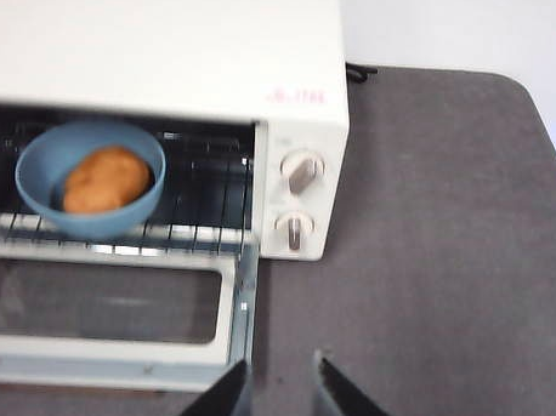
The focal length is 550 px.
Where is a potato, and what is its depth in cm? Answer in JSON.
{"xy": [108, 180], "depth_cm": 46.5}
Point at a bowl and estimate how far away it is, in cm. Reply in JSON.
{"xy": [33, 189], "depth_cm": 47.9}
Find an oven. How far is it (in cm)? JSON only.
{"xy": [134, 45], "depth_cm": 45.2}
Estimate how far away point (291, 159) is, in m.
0.449
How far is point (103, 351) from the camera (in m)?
0.482
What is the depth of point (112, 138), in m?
0.492
